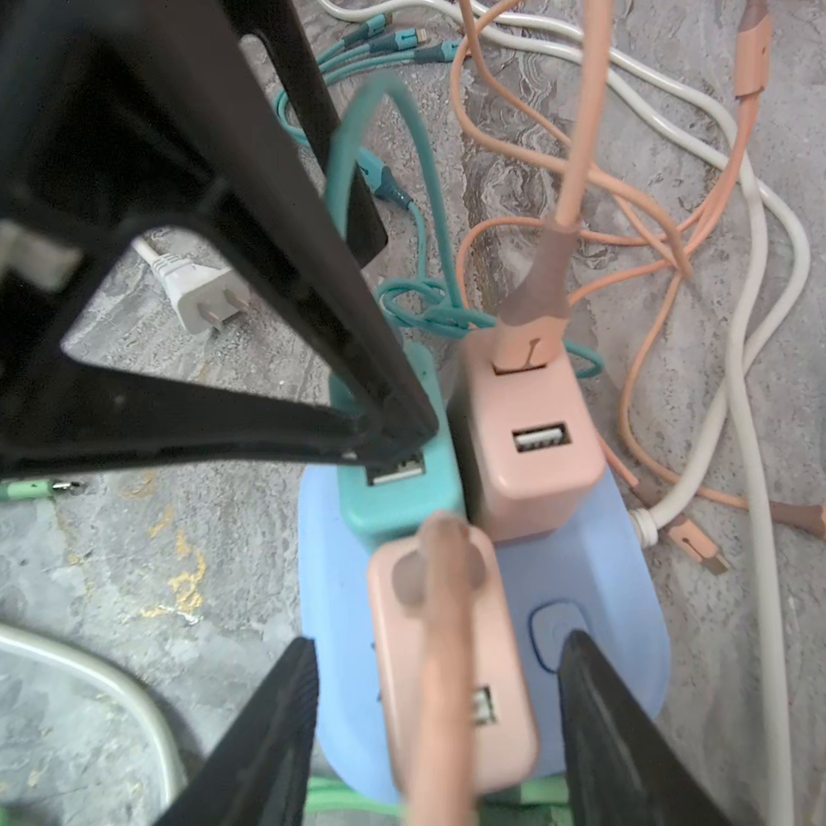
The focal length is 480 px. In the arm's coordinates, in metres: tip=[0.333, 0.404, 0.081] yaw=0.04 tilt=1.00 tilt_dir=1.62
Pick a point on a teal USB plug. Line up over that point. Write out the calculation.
Teal USB plug: at (388, 498)
Spot straight below the gripper: (423, 661)
Gap right in the image ≈ -0.007 m
Gap up in the image ≈ 0.026 m
Image right, in the arm's axes = (cos(yaw), sin(yaw)) = (cos(0.04), sin(0.04)) = (0.999, 0.040)
Image up, in the arm's axes = (-sin(yaw), cos(yaw)) = (-0.040, 0.999)
Move = gap right * image right + gap up * image up = -0.007 * (0.999, 0.040) + 0.026 * (-0.040, 0.999) = (-0.008, 0.026) m
Target = tip + move = (0.333, 0.404) + (-0.008, 0.026) = (0.325, 0.430) m
Distance to move = sqrt((-0.008)^2 + 0.026^2) = 0.027 m
Lined up before the move (within 0.02 m)? 0.027 >= 0.02, so no
